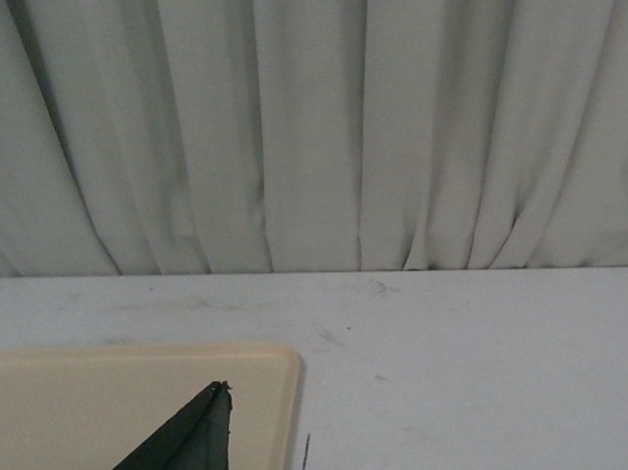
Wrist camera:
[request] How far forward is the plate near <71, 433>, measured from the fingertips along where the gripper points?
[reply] Around 22.4 centimetres
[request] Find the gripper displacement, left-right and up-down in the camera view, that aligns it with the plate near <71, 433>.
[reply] Left: 25.7 centimetres; down: 26.1 centimetres
